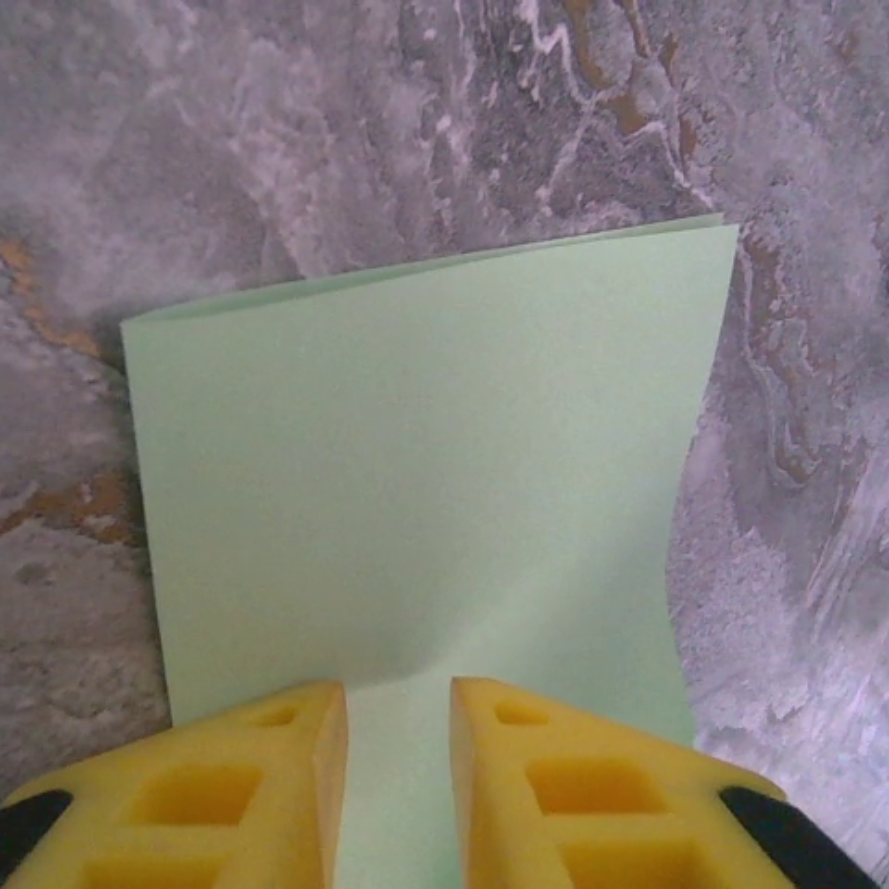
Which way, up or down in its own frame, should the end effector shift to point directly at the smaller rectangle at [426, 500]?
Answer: Up
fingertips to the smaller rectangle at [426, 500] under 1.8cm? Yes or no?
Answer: No
